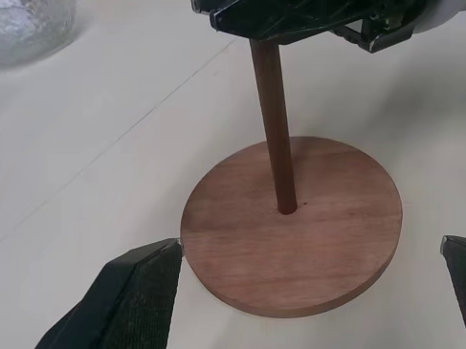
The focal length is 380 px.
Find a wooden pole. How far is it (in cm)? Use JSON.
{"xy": [275, 128], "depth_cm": 18.8}
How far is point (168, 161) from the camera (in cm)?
30.1
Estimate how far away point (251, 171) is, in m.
0.264
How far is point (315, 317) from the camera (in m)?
0.202
